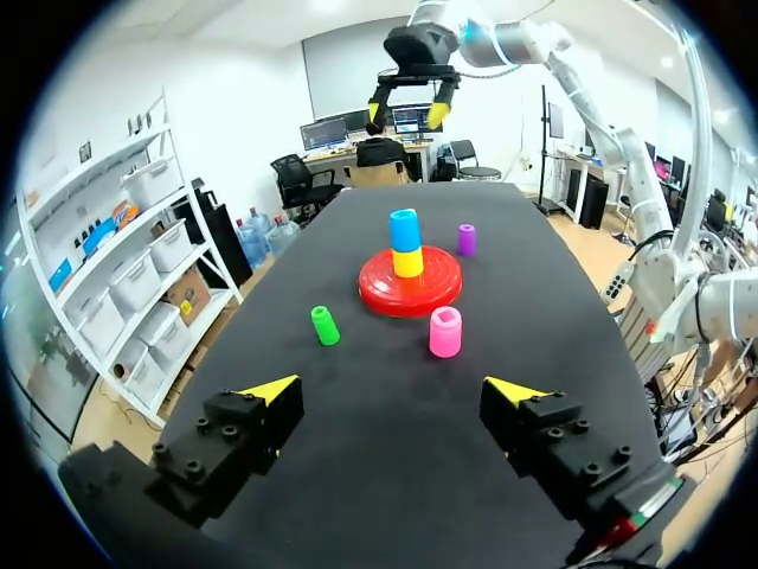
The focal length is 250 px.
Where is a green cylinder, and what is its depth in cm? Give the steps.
Pixel: (322, 319)
Edges: (316, 306), (333, 344)
Size in pixels = sqrt((333 - 316)**2 + (344 - 306)**2) = 42 px
Actual size ~ 5.8 cm
Depth = focal length * actual size / size in pixels = 250 * 5.8 / 42 = 34.5 cm
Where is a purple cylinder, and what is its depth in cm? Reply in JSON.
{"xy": [467, 231], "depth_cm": 43.9}
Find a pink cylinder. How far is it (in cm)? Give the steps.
Pixel: (445, 323)
Edges: (430, 332), (461, 332)
Size in pixels = 461 - 430 = 31 px
Actual size ~ 3.6 cm
Depth = focal length * actual size / size in pixels = 250 * 3.6 / 31 = 29.0 cm
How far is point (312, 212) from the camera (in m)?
2.581
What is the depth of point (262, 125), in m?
2.088
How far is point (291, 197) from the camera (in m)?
2.297
